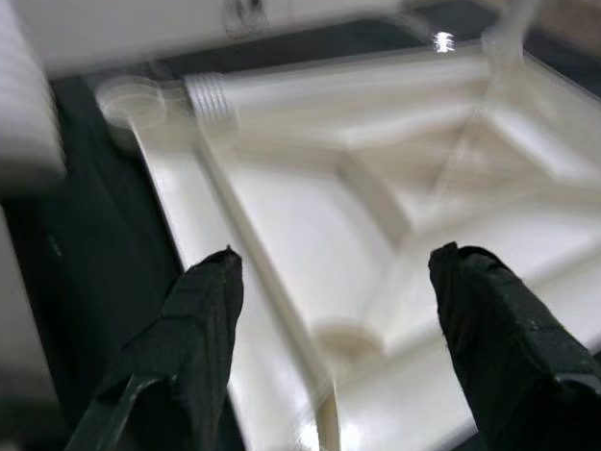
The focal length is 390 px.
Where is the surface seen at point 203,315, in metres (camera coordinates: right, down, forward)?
(-0.018, 0.016, 0.071)

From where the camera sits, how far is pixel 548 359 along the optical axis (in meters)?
0.059

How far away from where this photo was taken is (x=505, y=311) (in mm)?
69

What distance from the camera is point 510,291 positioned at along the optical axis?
74mm

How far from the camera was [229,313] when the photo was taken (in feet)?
0.294

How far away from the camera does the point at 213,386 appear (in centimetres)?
7.5

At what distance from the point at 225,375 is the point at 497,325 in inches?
2.18

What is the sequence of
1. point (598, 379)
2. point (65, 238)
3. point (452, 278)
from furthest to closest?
1. point (65, 238)
2. point (452, 278)
3. point (598, 379)

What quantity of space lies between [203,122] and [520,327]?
0.299 metres

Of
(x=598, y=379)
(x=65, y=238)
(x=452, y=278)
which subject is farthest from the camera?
(x=65, y=238)

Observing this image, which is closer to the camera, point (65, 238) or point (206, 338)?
point (206, 338)

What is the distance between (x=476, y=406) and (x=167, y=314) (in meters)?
0.063

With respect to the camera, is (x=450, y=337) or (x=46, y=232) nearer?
(x=450, y=337)

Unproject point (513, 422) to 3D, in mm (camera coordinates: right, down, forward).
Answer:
(36, 33, 66)

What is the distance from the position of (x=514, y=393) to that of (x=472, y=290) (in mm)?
21

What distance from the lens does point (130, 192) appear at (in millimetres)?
304

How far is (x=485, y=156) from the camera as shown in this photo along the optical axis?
37.2 centimetres

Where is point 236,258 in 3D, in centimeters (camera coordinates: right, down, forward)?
(-1.6, 0.8, 9.9)

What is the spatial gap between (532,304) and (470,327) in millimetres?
14

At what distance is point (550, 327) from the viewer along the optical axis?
65 millimetres

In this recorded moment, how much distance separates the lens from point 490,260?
8.5 cm

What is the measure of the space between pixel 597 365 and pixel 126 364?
0.073 meters

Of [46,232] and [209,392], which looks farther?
[46,232]
